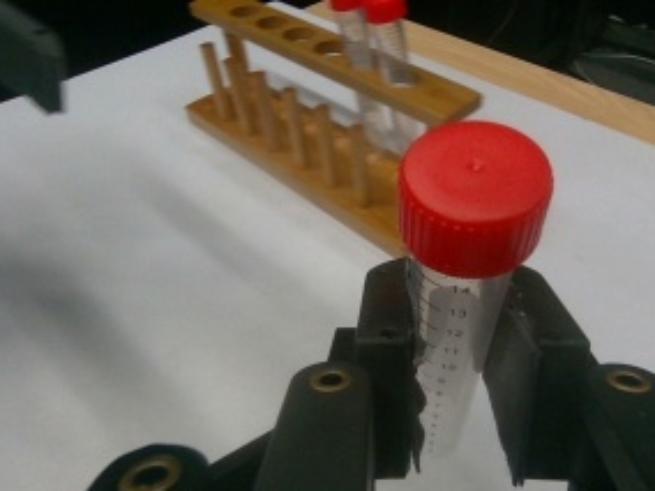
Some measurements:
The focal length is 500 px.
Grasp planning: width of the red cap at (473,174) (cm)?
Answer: 1.8cm.
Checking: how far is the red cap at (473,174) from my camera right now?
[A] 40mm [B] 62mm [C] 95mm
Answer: B
